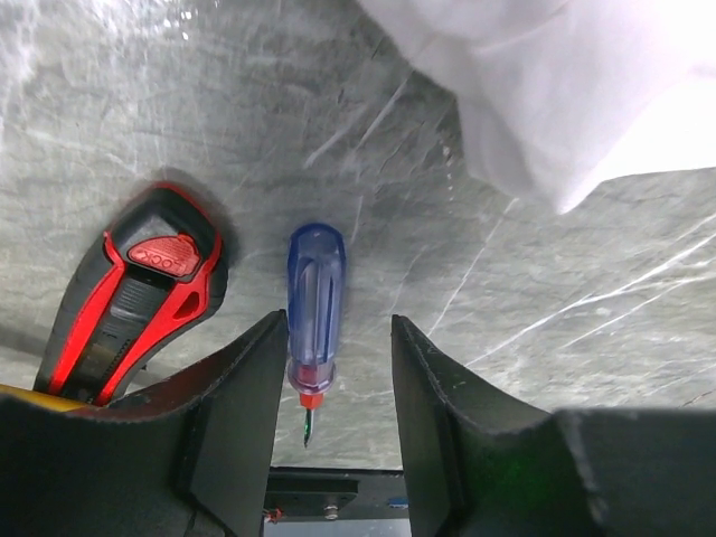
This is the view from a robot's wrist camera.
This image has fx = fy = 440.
nearest to cam (the blue-handled screwdriver at column 317, row 297|the surface at column 111, row 188)	The surface at column 111, row 188
the surface at column 648, row 383 depth	10.1 in
the surface at column 689, row 367 camera range	9.7 in
Distance (the blue-handled screwdriver at column 317, row 297, the surface at column 413, row 206)	1.7 in
the surface at column 207, row 239 depth value	4.9 in
less depth (the surface at column 710, row 148 vs the surface at column 265, row 77)	The surface at column 265, row 77
